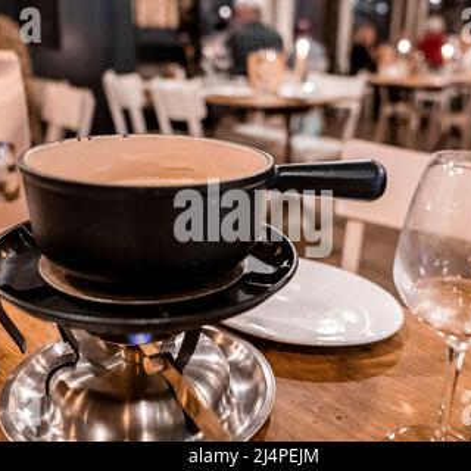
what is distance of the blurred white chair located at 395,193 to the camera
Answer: Its depth is about 151.8 centimetres.
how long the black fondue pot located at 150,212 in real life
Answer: It comes to about 27.9 centimetres.
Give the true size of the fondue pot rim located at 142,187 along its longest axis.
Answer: About 20.3 centimetres, I think.
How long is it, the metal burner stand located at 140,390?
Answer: 23.2 centimetres.
